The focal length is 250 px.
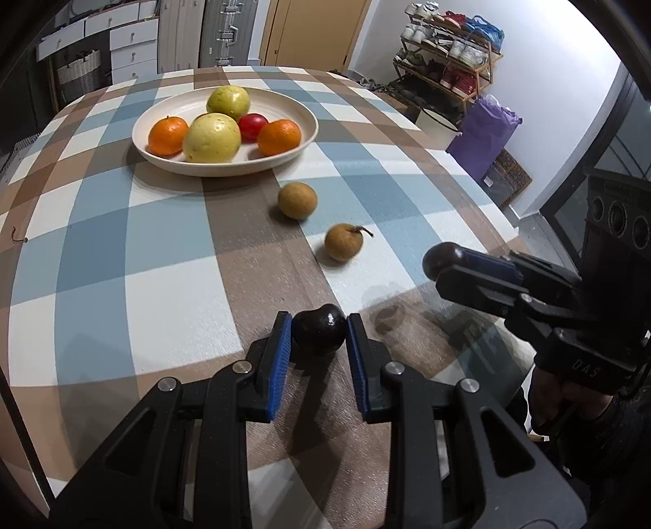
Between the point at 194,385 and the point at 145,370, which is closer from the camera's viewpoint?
the point at 194,385

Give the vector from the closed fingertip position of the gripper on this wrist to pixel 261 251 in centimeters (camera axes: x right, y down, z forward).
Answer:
(-3.8, -3.7, 3.4)

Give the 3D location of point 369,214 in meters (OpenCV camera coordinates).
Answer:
(0.045, -0.035, 0.215)

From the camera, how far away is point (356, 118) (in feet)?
1.14

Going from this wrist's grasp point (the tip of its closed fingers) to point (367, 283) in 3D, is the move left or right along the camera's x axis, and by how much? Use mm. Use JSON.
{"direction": "right", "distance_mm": 34}

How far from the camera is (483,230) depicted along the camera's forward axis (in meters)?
0.26

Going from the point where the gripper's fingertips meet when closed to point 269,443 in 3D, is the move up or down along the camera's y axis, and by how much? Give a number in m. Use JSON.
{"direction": "down", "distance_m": 0.061}

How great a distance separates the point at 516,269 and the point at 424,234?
0.10 metres

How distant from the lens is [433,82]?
3.768 feet

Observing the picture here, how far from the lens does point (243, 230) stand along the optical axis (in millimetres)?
171

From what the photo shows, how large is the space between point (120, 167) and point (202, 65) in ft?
5.55

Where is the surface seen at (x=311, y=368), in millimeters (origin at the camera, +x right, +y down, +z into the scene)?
(-4, 63, 128)

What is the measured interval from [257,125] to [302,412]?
0.24 metres

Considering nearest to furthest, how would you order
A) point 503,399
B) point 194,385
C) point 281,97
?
point 194,385
point 503,399
point 281,97

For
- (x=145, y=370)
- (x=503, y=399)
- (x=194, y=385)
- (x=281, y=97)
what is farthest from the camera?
(x=281, y=97)

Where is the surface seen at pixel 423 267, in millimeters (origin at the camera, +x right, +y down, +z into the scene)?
(60, 7, 134)

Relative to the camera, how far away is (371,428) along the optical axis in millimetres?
114

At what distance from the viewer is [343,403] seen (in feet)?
0.39

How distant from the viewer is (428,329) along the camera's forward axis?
16.1 cm

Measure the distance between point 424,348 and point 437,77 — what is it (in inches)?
65.29

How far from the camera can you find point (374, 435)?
0.11 meters

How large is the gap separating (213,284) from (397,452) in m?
0.13

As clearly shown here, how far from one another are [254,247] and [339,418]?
0.12 m

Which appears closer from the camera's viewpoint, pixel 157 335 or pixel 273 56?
pixel 157 335

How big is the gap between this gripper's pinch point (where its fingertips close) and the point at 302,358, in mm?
24

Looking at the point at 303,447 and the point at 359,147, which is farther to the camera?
the point at 359,147

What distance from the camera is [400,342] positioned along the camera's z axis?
0.15m
